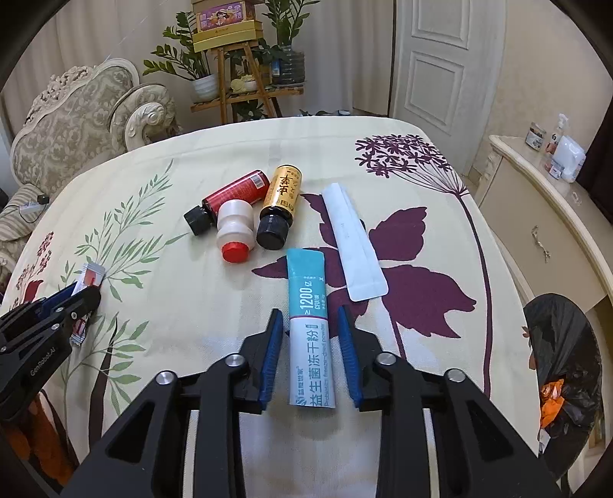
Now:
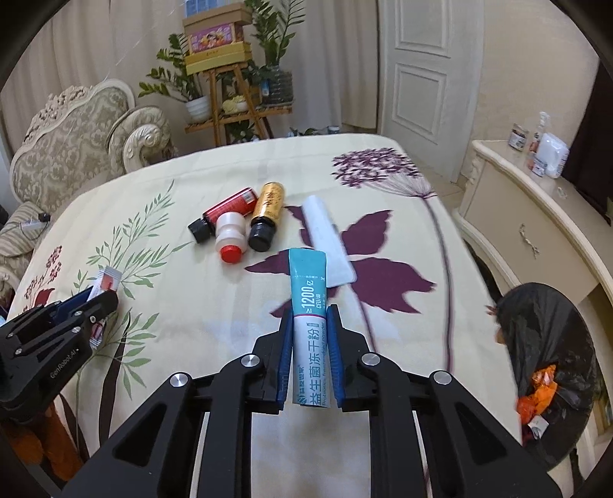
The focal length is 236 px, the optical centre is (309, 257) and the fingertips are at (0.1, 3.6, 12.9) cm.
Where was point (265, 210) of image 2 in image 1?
[278, 198]
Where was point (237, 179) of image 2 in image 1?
[244, 160]
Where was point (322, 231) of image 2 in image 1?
[348, 228]
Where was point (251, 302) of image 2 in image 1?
[260, 314]
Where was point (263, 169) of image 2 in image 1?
[276, 149]
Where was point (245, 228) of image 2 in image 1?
[253, 219]
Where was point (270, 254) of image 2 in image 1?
[284, 254]
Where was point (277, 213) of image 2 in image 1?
[293, 203]
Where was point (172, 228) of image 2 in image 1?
[168, 215]
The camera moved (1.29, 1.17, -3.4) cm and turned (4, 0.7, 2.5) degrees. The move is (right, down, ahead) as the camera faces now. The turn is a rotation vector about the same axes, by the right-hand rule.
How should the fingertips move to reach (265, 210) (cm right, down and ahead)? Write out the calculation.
Match in image 1: (278, 198)
Lens distortion: small
With the camera's turn undone = (278, 198) rotated by (-4, -0.7, -2.5) degrees = (273, 217)
Shift in x = 273 - 265 = 8 px, too small to triangulate
Depth ~ 19.3 cm
Right of the camera ~ -3.8 cm
Down from the camera ~ -4.0 cm
Offset = (right, down, depth) - fingertips = (-3.8, -4.0, 19.3) - (0.1, 3.6, 12.9) = (-3.9, -7.6, 6.4) cm
Between the fingers? no
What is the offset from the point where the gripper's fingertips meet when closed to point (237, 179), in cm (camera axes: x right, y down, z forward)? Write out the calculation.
Match in image 1: (244, 160)
Lens distortion: small
With the camera's turn undone = (244, 160) rotated by (-4, -0.7, -2.5) degrees = (239, 181)
Shift in x = 239 - 237 = 2 px, too small to triangulate
Depth ~ 26.9 cm
Right of the camera ~ -8.9 cm
Down from the camera ~ -9.6 cm
Offset = (right, down, depth) - fingertips = (-8.9, -9.6, 26.9) - (0.1, 3.6, 12.9) = (-9.0, -13.2, 14.0) cm
Between the fingers? no
